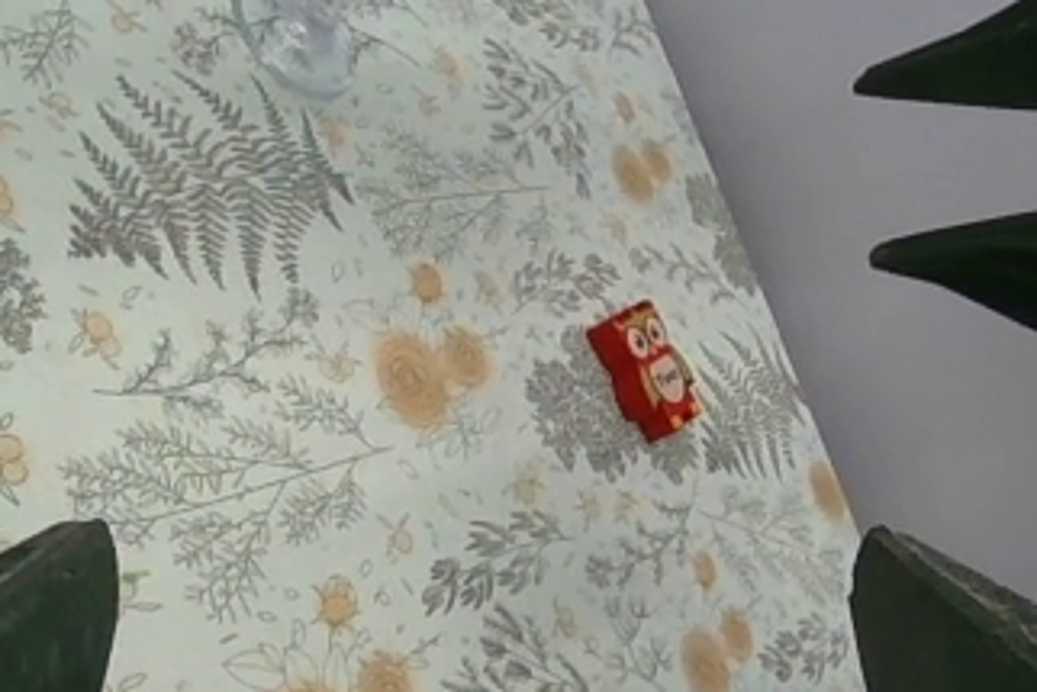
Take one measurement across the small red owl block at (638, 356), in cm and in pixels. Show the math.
Physical size ≈ 6.7 cm
Edge pixels: (618, 316), (674, 428)
Apparent size = √((674 − 618)² + (428 − 316)²) = 125 px
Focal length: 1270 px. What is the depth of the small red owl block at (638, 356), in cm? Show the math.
Depth = focal length × physical size ÷ apparent size = 1270 × 6.7 ÷ 125 = 68.1 cm
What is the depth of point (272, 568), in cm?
46.1
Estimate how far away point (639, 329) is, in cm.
67.7
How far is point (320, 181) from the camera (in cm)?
55.7
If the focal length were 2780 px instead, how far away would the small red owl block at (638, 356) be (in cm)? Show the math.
Depth = focal length × physical size ÷ apparent size = 2780 × 6.7 ÷ 125 = 149.0 cm
